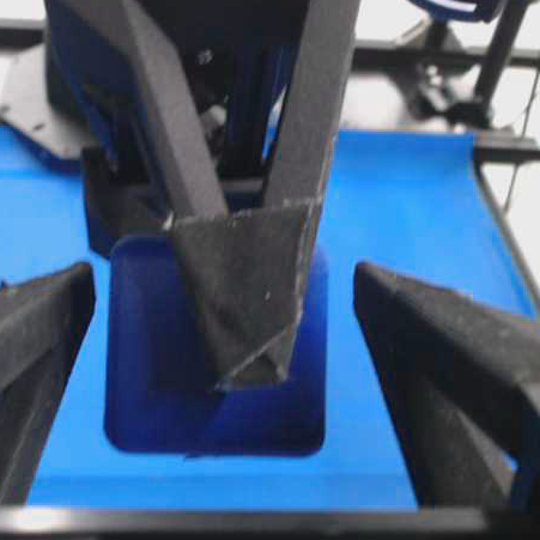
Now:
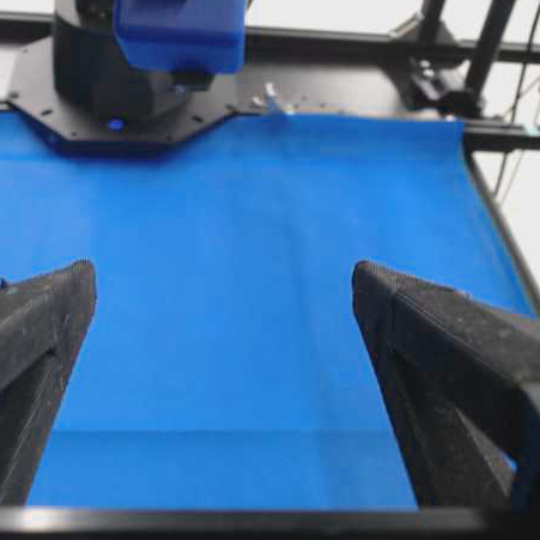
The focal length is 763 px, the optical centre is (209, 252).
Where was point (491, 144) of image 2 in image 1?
[500, 156]
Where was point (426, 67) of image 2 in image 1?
[434, 75]
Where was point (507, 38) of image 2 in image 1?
[518, 45]
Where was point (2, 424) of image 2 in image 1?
on the gripper
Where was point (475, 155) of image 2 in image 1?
[485, 168]
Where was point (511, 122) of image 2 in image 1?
[522, 135]
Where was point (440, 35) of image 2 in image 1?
[448, 41]
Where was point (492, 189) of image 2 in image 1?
[502, 203]
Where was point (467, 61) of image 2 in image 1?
[476, 68]
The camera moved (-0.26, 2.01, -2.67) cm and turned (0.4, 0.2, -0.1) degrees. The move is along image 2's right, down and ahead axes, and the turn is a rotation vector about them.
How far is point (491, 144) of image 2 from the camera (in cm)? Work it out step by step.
Match in image 1: (500, 156)
Lens distortion: small
Corrected for the turn = (500, 156) rotated by (-0.4, -0.2, 0.1) degrees = (497, 162)
Parallax in y = 162 - 144 = 18 px
Pixels from centre = 162 - 252 = -90 px
Depth = (focal length * move down - pixels from centre * move ahead) / parallax = (763 * 2.01 - (-90) * (-2.67)) / 18 = (1533.63 - 240.3) / 18 = 1293.33 / 18 = 71.9 cm
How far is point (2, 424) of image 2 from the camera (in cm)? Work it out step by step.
Match in image 1: it moves with the camera, so can't triangulate
Depth ≈ 13.4 cm
